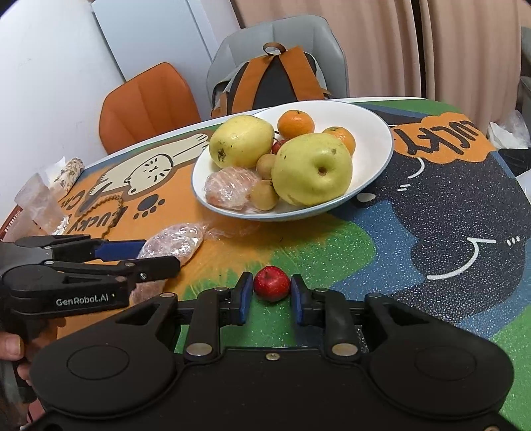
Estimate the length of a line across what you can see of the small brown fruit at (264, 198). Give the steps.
Actual size ~ 2.6 cm
Edges: (257, 183), (270, 209)
Apparent size = sqrt((270 - 257)**2 + (209 - 183)**2) = 29 px
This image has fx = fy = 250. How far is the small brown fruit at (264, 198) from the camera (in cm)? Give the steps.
Depth = focal length * actual size / apparent size = 250 * 2.6 / 29 = 22.4 cm
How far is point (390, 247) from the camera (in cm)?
17.4
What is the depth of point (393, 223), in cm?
18.7
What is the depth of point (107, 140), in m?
0.900
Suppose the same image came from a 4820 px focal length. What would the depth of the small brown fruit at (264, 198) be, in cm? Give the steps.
Depth = focal length * actual size / apparent size = 4820 * 2.6 / 29 = 432.1 cm
